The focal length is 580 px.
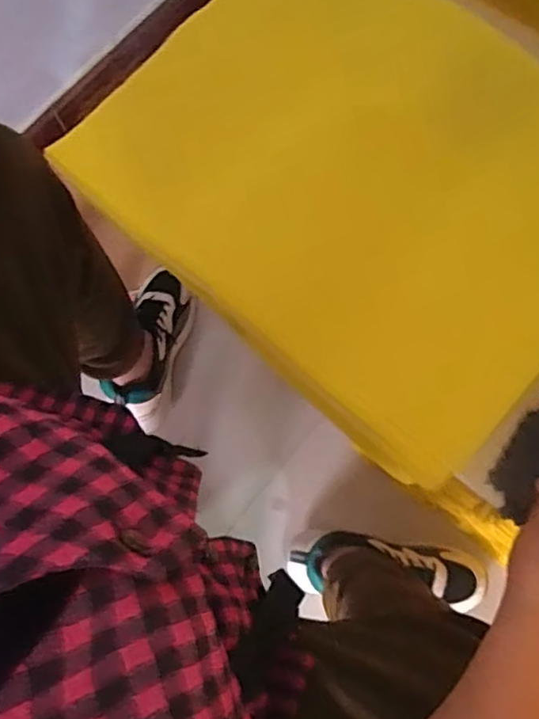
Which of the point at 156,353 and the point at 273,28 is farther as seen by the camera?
the point at 156,353

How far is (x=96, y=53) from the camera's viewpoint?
3.133ft

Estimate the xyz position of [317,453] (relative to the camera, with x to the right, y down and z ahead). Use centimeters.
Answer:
(7.1, 13.8, 83.8)

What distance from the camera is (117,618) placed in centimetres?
19.7

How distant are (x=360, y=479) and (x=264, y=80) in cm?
65.4

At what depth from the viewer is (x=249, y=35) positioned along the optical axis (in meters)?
0.459

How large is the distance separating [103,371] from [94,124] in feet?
1.163

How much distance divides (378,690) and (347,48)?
461 mm

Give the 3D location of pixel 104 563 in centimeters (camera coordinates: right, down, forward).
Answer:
(-5.5, 6.8, 19.3)

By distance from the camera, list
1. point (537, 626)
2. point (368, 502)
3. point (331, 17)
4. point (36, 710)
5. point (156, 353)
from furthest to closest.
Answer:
point (368, 502) → point (156, 353) → point (331, 17) → point (537, 626) → point (36, 710)

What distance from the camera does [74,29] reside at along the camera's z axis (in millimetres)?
923

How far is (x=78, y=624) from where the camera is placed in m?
0.182

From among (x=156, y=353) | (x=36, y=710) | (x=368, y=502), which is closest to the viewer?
(x=36, y=710)

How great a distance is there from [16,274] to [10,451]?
0.354m

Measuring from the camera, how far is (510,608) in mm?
330

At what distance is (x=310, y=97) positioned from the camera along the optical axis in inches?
17.26

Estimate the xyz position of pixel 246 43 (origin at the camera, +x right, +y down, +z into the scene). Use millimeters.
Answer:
(-16, -237, 455)

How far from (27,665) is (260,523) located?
0.692m

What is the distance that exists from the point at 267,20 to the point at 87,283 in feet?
1.000

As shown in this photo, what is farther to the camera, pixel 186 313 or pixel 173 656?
pixel 186 313

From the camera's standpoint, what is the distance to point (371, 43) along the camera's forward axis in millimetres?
438

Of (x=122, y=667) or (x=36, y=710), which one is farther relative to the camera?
(x=122, y=667)

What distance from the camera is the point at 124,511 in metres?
0.226
